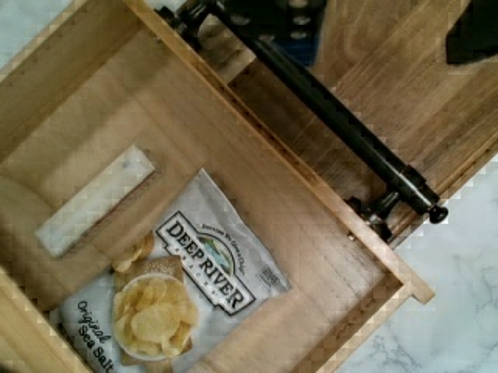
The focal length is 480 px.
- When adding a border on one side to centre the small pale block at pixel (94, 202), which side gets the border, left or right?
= left
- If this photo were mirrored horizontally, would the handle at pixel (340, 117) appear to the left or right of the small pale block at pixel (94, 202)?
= left
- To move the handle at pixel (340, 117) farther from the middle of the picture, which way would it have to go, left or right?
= right
